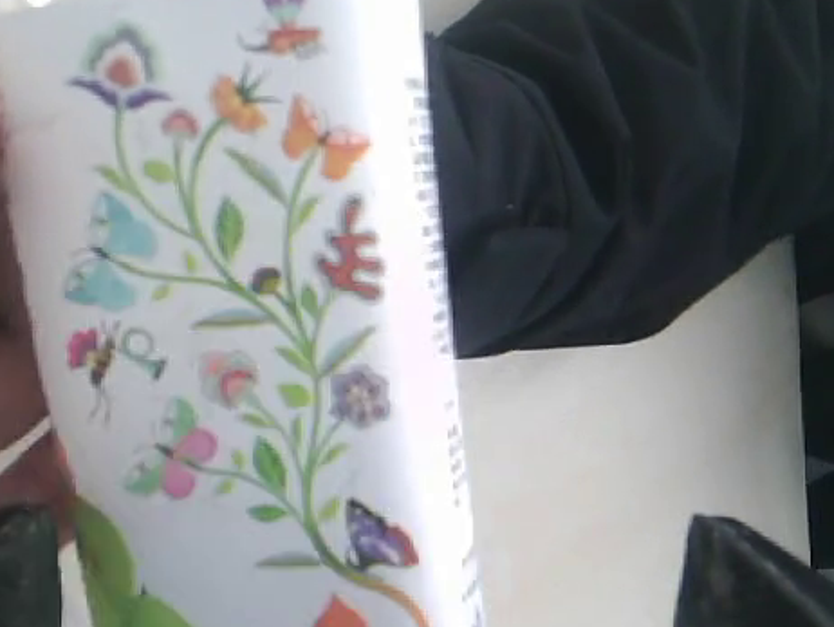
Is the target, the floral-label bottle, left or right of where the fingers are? left
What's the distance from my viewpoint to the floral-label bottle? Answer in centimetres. 11
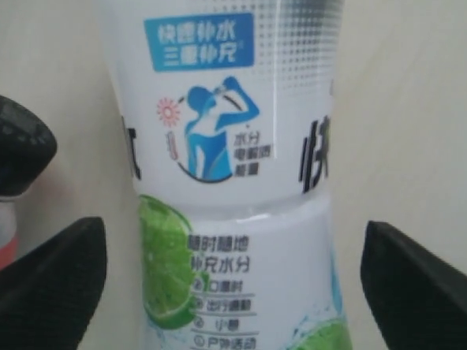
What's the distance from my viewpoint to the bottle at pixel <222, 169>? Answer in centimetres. 9
